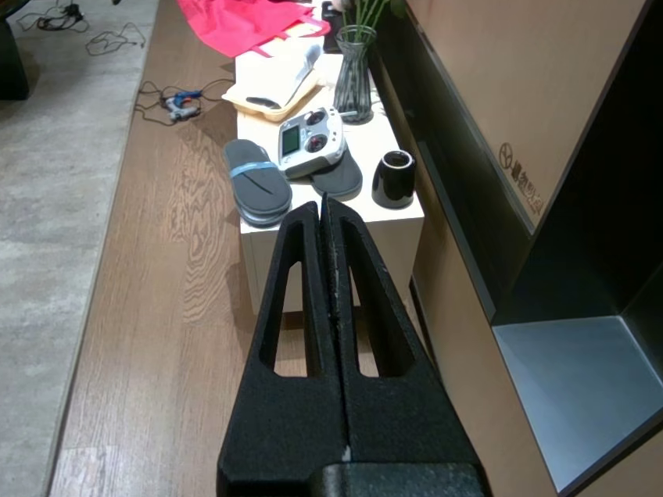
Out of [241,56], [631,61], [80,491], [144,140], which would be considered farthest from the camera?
[144,140]

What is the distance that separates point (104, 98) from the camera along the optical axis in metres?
1.98

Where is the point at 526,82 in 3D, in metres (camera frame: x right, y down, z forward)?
(0.291, -0.252, 0.784)

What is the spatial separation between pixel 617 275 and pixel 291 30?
1.16 meters

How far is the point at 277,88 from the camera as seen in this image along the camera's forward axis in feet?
4.09

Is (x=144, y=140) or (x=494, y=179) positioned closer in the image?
(x=494, y=179)

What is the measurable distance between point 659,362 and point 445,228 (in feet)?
1.43

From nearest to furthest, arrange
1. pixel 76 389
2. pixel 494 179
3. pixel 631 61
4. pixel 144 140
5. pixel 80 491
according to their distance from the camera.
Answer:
pixel 631 61, pixel 494 179, pixel 80 491, pixel 76 389, pixel 144 140

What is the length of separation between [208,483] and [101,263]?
0.72m

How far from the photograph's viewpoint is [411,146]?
1234 mm

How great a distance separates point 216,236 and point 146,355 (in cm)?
43.0

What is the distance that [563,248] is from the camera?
2.698ft

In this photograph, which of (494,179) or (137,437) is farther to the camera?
(137,437)

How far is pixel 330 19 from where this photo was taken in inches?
62.69

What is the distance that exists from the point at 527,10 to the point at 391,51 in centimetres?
65.5

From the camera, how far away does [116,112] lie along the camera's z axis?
191.8cm

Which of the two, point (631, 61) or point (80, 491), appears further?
point (80, 491)

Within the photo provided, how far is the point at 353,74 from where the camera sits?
120.4 centimetres

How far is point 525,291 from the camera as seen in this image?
0.87 meters

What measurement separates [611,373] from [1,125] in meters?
2.12

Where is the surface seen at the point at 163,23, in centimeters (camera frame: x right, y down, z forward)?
(-84.7, -113.2, 240.9)

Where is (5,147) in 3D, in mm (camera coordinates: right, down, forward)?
(-1230, -381, 1758)

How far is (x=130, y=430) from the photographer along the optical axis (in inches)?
44.03
